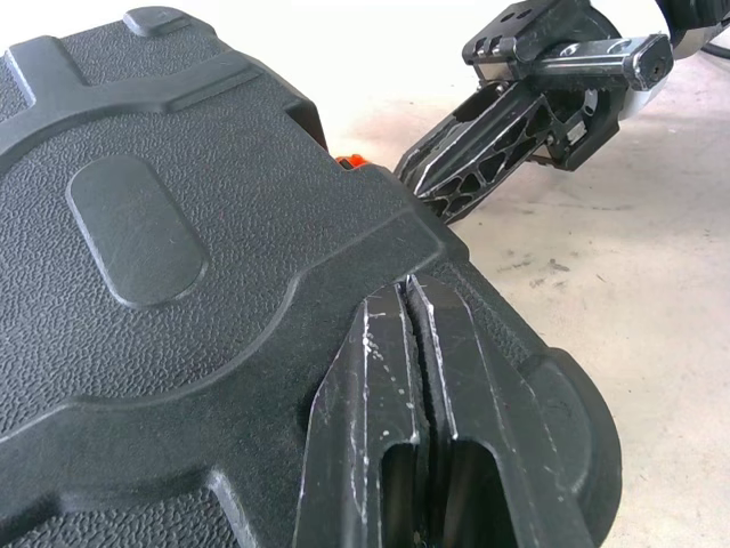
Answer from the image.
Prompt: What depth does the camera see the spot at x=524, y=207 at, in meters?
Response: The depth is 0.183 m.

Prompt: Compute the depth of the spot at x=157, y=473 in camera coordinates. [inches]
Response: Approximately 3.1 in.

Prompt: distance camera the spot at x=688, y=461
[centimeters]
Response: About 12.5 cm.

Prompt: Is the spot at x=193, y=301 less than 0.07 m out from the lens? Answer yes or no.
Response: no

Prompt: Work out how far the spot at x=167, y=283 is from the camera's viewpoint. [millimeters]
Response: I'd estimate 105 mm.

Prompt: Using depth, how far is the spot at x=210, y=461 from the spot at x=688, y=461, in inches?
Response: Estimated: 5.0 in.

